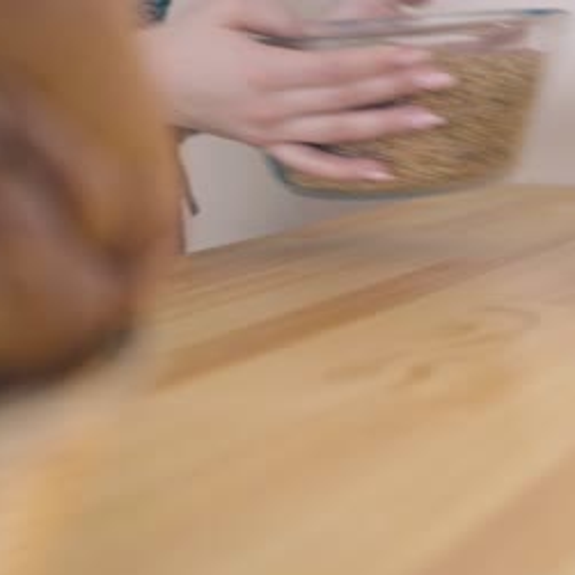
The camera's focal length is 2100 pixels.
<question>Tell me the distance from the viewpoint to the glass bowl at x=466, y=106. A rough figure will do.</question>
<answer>about 115 cm</answer>
